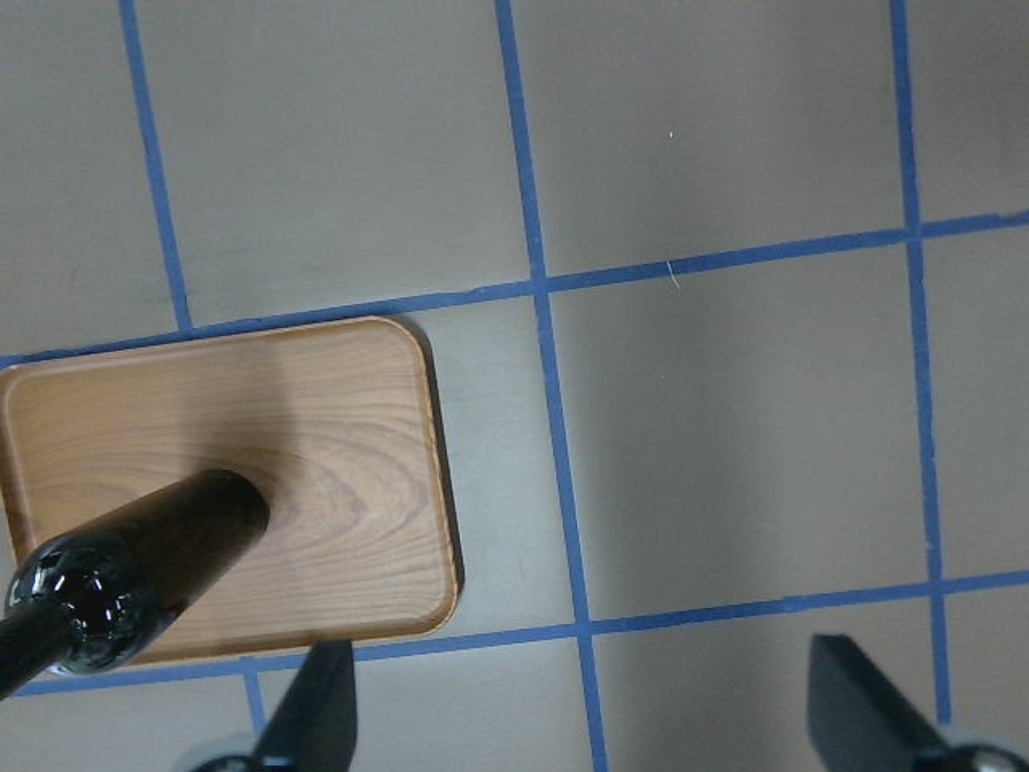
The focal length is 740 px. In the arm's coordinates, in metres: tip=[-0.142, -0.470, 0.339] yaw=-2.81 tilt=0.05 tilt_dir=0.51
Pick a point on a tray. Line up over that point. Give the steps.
Tray: at (315, 410)
Spot straight below the gripper: (564, 414)
Error right in the picture ≈ -0.170 m
Error up in the picture ≈ 0.004 m
Picture right, in the arm's axes = (cos(yaw), sin(yaw)) = (cos(-2.81), sin(-2.81)) = (-0.946, -0.326)
Picture up, in the arm's axes = (-sin(yaw), cos(yaw)) = (0.326, -0.946)
Move = error right × picture right + error up × picture up = -0.170 × (-0.946, -0.326) + 0.004 × (0.326, -0.946) = (0.162, 0.052) m
Goal = tip + move = (-0.142, -0.470) + (0.162, 0.052) = (0.020, -0.418) m
Distance to move = √(0.162² + 0.052²) = 0.170 m
Lined up to begin with (within 0.02 m)? 0.170 ≥ 0.02, so no
